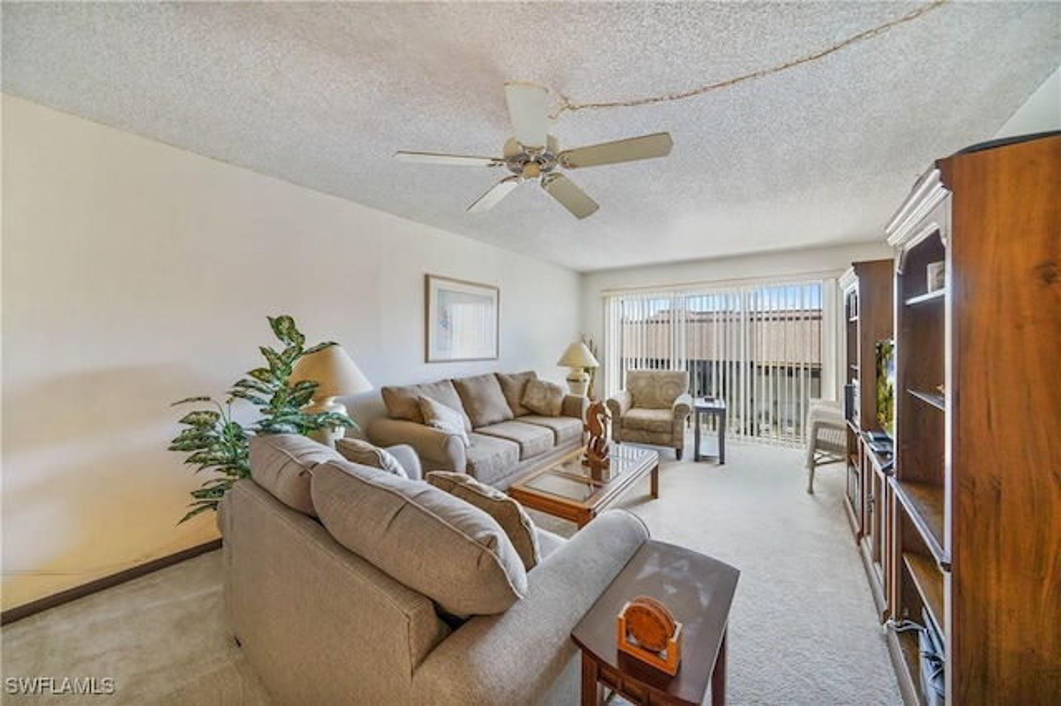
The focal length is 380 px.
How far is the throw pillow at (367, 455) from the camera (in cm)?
156.9
